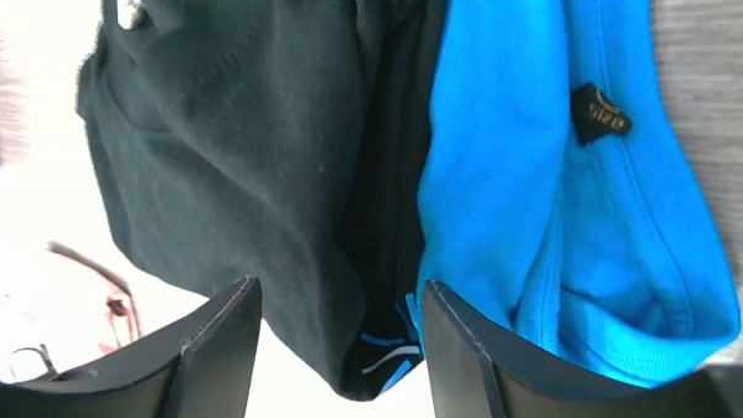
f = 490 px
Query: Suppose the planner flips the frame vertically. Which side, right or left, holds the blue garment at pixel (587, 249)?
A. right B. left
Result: A
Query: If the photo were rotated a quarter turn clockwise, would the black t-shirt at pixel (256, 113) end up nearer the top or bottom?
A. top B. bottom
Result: A
